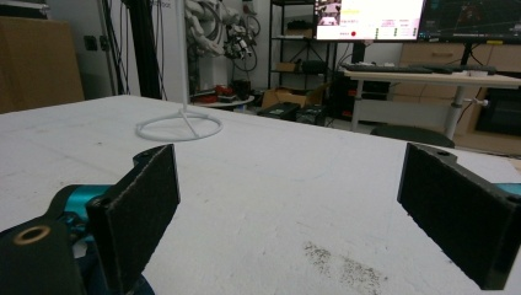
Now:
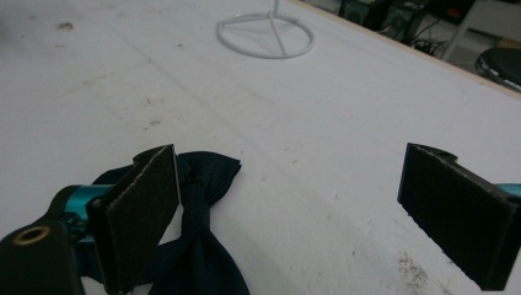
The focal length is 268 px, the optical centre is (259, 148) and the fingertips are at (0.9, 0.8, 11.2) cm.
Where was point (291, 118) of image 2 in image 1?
[203, 174]
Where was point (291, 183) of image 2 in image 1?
[203, 215]
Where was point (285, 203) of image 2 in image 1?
[198, 230]
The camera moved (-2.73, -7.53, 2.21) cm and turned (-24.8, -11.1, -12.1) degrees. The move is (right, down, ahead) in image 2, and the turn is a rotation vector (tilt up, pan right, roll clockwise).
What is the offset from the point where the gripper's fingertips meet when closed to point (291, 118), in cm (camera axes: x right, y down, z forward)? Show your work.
Same point in image 1: (203, 174)
Lens distortion: small
Corrected for the turn = (203, 174) rotated by (24.8, 11.1, 12.1) degrees = (263, 48)
Disparity in y = 48 - 118 = -70 px
Pixels from centre = 48 - 148 = -100 px
Depth = (focal length * move down - pixels from centre * move ahead) / disparity = (268 * (-7.53) - (-100) * 2.21) / (-70) = (-2018.04 - (-221)) / (-70) = -1797.04 / (-70) = 25.7 cm
Right of the camera = (x - centre x) * depth / focal length = (291 - 259) * 25.7 / 268 = 3.1 cm
Down from the camera = (y - centre y) * depth / focal length = (118 - 148) * 25.7 / 268 = -2.9 cm
Offset = (right, down, depth) - fingertips = (3.1, -2.9, 25.7) - (0.9, 0.8, 11.2) = (2.2, -3.7, 14.5) cm
Between the fingers? no
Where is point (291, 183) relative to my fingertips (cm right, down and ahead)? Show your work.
Same point in image 1: (203, 215)
Lens distortion: small
Corrected for the turn = (203, 215) rotated by (24.8, 11.1, 12.1) degrees = (256, 90)
Disparity in y = 90 - 183 = -93 px
Pixels from centre = 90 - 148 = -58 px
Depth = (focal length * move down - pixels from centre * move ahead) / disparity = (268 * (-7.53) - (-58) * 2.21) / (-93) = (-2018.04 - (-128.18)) / (-93) = -1889.86 / (-93) = 20.3 cm
Right of the camera = (x - centre x) * depth / focal length = (291 - 259) * 20.3 / 268 = 2.4 cm
Down from the camera = (y - centre y) * depth / focal length = (183 - 148) * 20.3 / 268 = 2.7 cm
Offset = (right, down, depth) - fingertips = (2.4, 2.7, 20.3) - (0.9, 0.8, 11.2) = (1.5, 1.9, 9.1) cm
Between the fingers? no
